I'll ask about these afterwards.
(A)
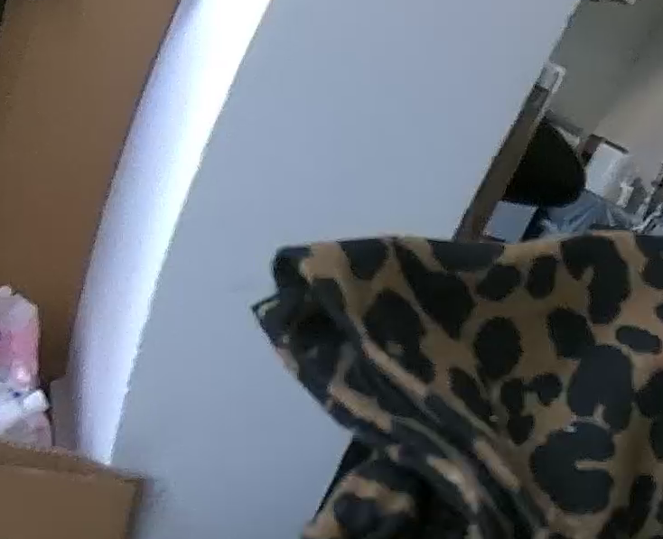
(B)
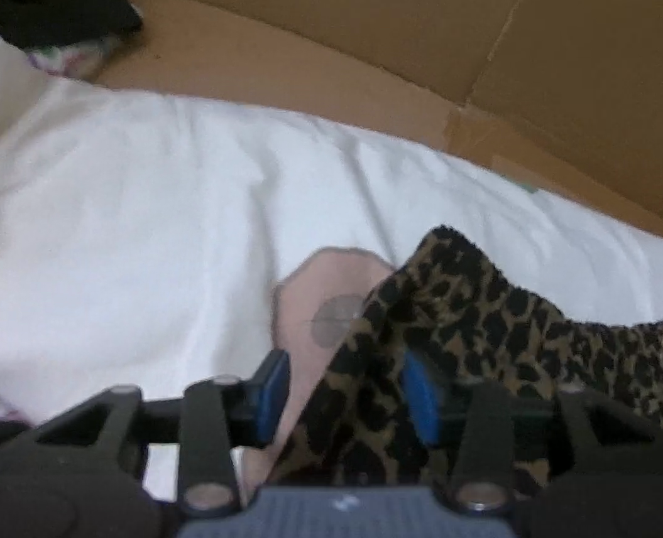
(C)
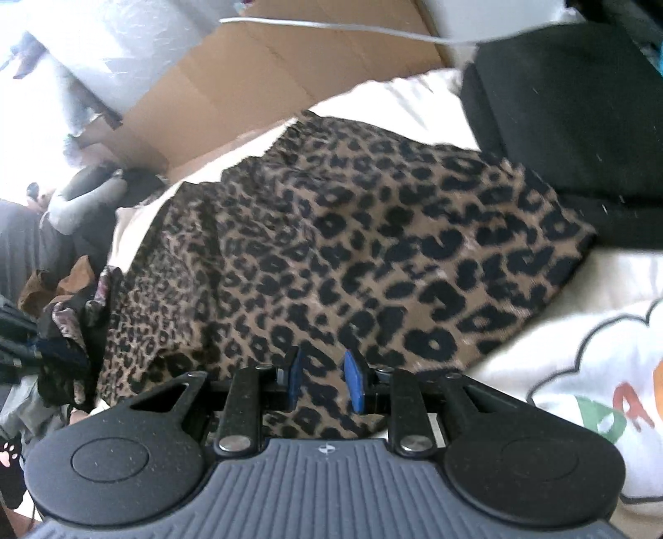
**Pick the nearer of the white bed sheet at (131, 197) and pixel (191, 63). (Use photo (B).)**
The white bed sheet at (131, 197)

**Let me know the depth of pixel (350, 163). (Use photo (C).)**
Approx. 0.294 metres

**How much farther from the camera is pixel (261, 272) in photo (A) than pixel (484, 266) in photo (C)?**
0.347 metres

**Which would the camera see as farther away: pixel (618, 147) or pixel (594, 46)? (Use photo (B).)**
Pixel (618, 147)

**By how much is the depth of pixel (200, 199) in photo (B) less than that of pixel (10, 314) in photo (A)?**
0.444 metres

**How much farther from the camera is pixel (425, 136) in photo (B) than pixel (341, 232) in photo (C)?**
0.082 metres

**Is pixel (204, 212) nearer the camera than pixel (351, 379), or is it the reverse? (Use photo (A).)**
Pixel (351, 379)

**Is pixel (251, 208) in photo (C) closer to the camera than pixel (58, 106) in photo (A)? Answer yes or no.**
Yes

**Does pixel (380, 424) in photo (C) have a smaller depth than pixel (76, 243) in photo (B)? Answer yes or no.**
Yes

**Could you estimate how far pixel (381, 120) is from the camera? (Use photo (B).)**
Approx. 0.320 metres

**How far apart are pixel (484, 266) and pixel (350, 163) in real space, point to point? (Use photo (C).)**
Approx. 0.179 metres

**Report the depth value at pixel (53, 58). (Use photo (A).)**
Approx. 0.667 metres

